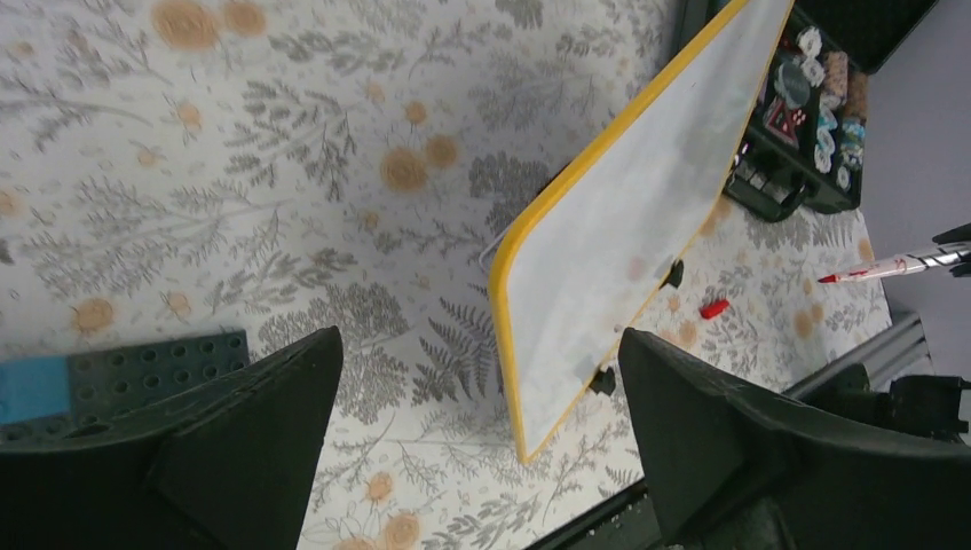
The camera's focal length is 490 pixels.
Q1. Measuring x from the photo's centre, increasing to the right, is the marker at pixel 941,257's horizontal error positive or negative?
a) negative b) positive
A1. b

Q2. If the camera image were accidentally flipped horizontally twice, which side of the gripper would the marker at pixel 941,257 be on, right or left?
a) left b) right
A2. b

